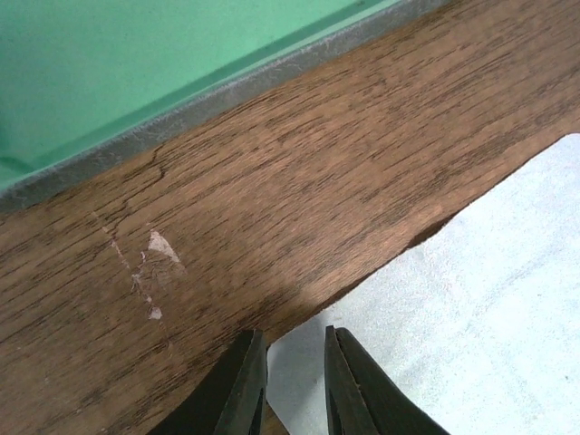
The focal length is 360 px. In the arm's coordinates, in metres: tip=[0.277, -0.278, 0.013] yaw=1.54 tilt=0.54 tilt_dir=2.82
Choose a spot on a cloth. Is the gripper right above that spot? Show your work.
Cloth: at (468, 319)
Where the gripper would land: (292, 345)
Offset right in the image ≈ 0.055 m
Offset up in the image ≈ 0.005 m
Image right, in the arm's axes = (cos(yaw), sin(yaw)) = (cos(1.54), sin(1.54)) = (0.031, 1.000)
Image up, in the arm's axes = (-sin(yaw), cos(yaw)) = (-1.000, 0.031)
Move = offset right × image right + offset up × image up = 0.055 × (0.031, 1.000) + 0.005 × (-1.000, 0.031) = (-0.003, 0.055) m
New position = tip + move = (0.277, -0.278) + (-0.003, 0.055) = (0.274, -0.223) m
Distance to move = √((-0.003)² + 0.055²) = 0.055 m
Lined up (within 0.02 m)? 0.055 ≥ 0.02, so no
